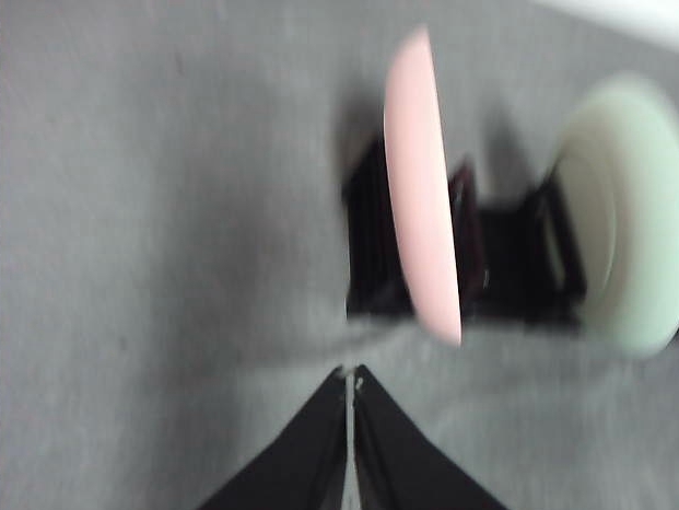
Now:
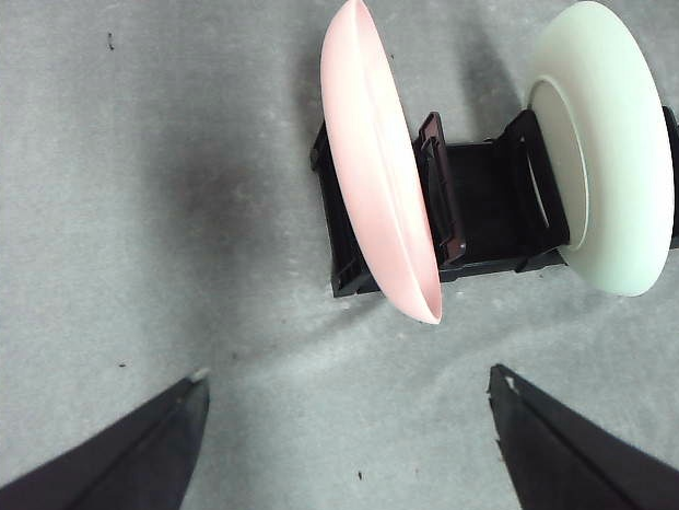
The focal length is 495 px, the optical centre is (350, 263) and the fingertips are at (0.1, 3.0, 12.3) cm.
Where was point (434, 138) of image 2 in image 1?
[464, 186]
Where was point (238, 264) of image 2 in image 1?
[259, 273]
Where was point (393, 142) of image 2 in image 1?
[441, 168]
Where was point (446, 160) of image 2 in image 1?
[473, 207]
